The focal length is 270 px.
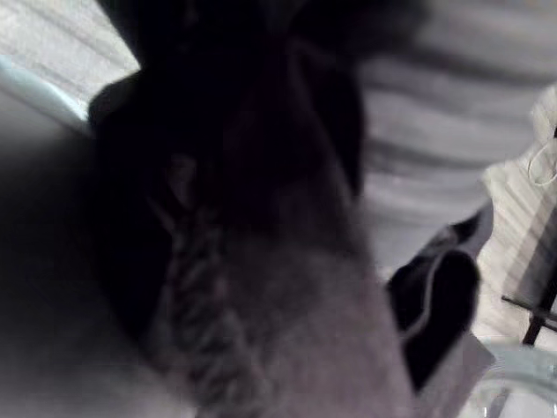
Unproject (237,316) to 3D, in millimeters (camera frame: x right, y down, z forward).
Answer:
(-10, 26, 63)

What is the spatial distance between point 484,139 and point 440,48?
21 millimetres

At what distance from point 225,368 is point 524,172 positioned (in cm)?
141.8

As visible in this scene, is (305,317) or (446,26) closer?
(446,26)

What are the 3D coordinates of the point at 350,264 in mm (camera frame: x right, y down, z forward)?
(18, 14, 65)

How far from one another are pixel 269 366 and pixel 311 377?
1.1 cm

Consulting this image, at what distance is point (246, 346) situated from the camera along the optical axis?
0.213 feet

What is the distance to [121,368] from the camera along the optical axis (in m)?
0.064

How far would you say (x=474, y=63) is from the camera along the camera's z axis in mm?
43

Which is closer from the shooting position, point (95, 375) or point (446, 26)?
point (446, 26)

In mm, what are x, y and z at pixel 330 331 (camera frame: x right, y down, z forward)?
(13, 31, 66)

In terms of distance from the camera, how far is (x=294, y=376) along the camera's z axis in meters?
0.065

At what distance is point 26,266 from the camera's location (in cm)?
4.6

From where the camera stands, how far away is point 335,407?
65 mm

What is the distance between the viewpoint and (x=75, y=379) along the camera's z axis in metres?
0.060

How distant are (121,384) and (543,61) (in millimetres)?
107

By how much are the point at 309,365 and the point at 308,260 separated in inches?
1.03

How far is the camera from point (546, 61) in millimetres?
43

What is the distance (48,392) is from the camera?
0.191 feet

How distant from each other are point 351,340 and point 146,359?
0.049 metres
